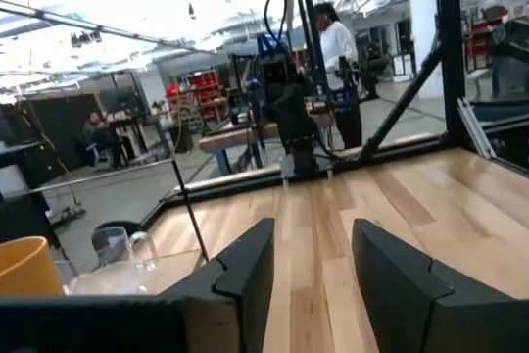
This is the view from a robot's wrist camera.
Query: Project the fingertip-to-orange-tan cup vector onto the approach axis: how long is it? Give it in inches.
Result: 3.4 inches
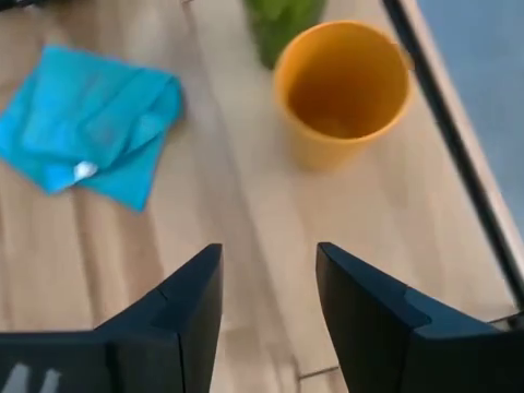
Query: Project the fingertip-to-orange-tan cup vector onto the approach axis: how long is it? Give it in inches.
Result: 7.7 inches
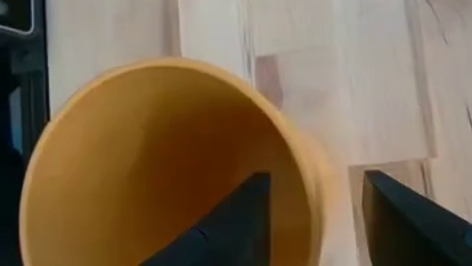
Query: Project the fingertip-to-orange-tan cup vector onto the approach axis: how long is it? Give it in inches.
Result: 1.8 inches
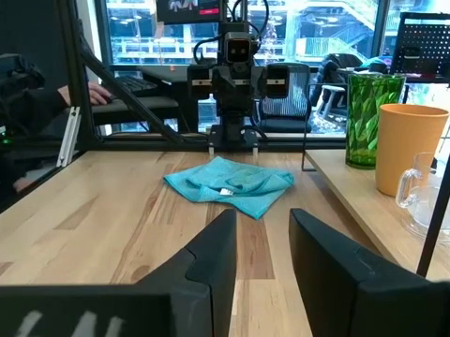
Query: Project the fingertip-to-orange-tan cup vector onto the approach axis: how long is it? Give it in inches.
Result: 11.5 inches
